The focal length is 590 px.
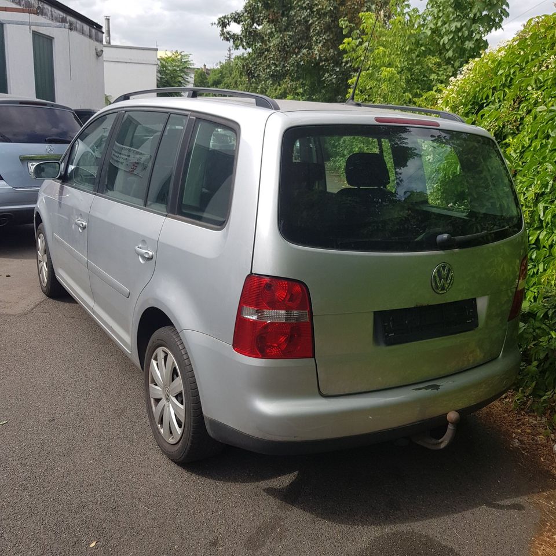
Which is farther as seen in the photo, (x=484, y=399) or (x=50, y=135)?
(x=50, y=135)

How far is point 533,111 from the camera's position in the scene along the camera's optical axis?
4.37m

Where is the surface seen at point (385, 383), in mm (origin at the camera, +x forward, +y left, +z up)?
(2562, -466, -459)

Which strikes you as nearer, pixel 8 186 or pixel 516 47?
pixel 516 47

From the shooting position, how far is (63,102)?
72.4 ft

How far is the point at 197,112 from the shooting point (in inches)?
119

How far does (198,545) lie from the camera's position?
252 centimetres

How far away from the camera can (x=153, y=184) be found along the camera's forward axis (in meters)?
3.24

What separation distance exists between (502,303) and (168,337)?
65.0 inches

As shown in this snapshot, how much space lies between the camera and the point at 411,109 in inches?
134

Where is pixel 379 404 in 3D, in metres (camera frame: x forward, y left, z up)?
(2.52, -0.43, -0.54)

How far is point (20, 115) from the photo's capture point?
7797mm

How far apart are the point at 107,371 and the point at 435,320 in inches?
97.4

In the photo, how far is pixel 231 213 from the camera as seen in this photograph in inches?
99.3

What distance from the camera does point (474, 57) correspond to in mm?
8570

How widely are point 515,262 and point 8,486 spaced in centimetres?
270

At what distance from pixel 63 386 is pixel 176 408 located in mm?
1307

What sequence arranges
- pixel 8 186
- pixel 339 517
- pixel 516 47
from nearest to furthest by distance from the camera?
1. pixel 339 517
2. pixel 516 47
3. pixel 8 186

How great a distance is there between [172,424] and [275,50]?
22.6m

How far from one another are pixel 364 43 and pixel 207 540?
8583 mm

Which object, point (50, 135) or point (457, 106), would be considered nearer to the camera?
point (457, 106)

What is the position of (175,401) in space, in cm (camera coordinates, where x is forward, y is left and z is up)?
(297, 51, -62)

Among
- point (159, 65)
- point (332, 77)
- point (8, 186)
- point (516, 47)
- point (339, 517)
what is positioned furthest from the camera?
point (159, 65)
